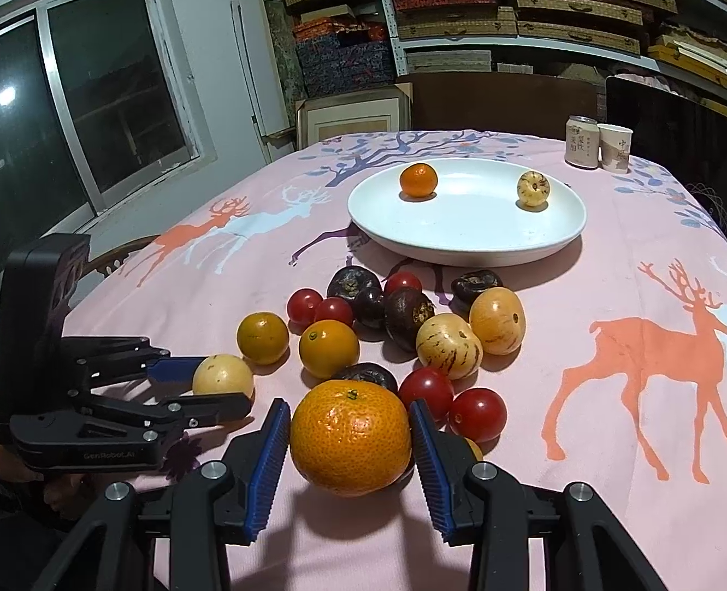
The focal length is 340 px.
What distance is there between point (611,293) and point (623,200) (centimeters)? 25.6 cm
If I'm looking through this camera, how far away is point (623,200) (centimeters)? 36.5 cm
How far is point (117,253) located from point (499,62) (centimeters)? 162.6 cm
